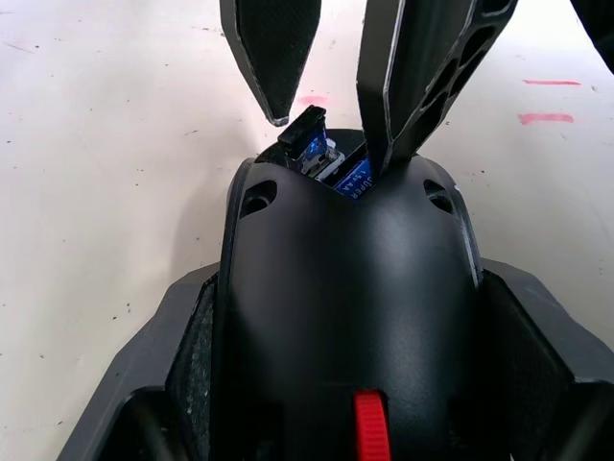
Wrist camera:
What distance is the spot at pixel column 28, row 193 from the camera at in meters? -> 0.118 meters
What distance is the spot at pixel column 391, row 353 from the camera at in meters? -> 0.071 meters
What distance is the spot at pixel column 560, row 279 from the camera at in meters? -> 0.110 meters
What distance is the spot at pixel column 458, row 268 from the camera at in meters? -> 0.081 meters
What distance is the spot at pixel column 376, row 163 from the camera at in meters? -> 0.095 meters
What distance is the spot at pixel column 305, row 399 from the camera at in meters? -> 0.068 meters
Find the distance between the spot at pixel column 283, row 211 and the camera. I need it in meters. -> 0.086 meters
Work out how far the spot at pixel column 376, row 163 is from the spot at pixel column 391, row 353. I need it in meters. -> 0.047 meters
